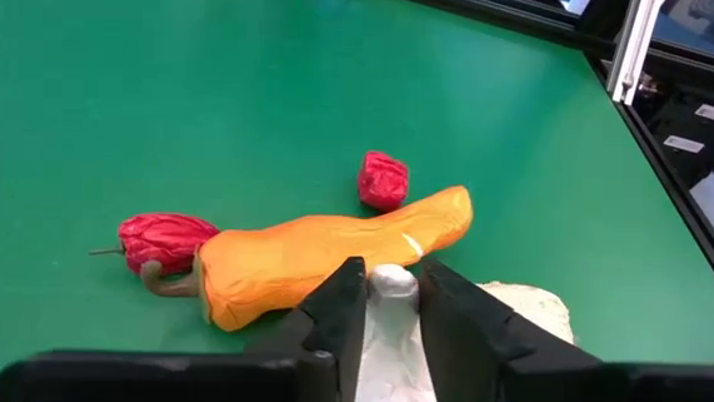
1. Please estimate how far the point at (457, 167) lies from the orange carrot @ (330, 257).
13.6 cm
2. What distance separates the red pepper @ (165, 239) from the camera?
14.7 cm
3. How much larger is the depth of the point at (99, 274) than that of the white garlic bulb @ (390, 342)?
5.1 cm
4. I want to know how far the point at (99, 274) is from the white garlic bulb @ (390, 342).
12.0 cm
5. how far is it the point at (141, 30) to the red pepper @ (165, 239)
21.5 cm
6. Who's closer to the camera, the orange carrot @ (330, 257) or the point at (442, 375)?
The point at (442, 375)
